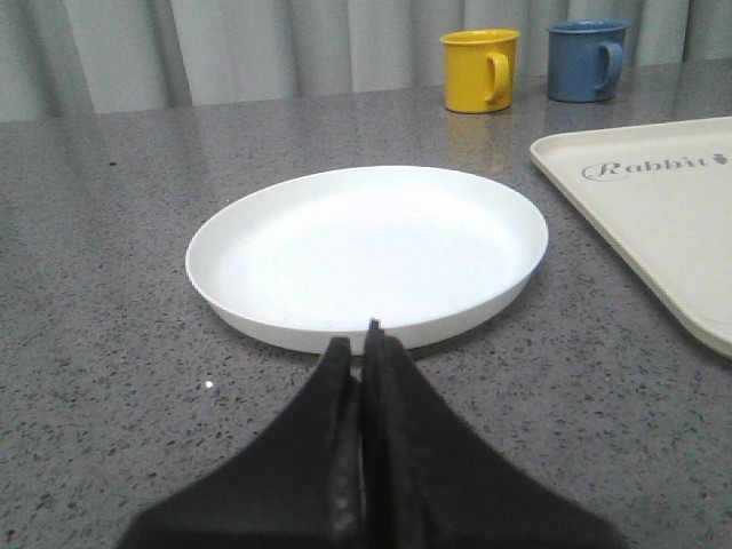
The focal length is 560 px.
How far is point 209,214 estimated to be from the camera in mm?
389

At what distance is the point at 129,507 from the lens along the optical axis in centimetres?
17.7

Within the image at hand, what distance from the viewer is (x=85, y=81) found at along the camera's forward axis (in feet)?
2.271

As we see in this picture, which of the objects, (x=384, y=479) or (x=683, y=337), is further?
(x=683, y=337)

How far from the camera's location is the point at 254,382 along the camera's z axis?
225mm

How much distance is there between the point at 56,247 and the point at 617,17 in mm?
652

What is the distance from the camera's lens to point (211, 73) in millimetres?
680

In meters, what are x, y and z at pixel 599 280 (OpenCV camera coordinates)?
(0.111, 0.015, 0.269)

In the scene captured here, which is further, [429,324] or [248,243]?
[248,243]

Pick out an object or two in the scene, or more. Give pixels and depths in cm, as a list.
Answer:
- white plate (366, 253): 31.2 cm

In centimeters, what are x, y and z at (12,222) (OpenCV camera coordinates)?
(-25.2, -1.9, 40.1)

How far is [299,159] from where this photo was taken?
484mm

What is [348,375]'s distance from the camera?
106 mm

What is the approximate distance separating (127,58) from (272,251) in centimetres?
47.1

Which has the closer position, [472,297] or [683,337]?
[683,337]

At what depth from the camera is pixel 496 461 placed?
2.87 inches

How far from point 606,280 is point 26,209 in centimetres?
39.8

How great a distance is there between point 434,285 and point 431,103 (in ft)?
1.282
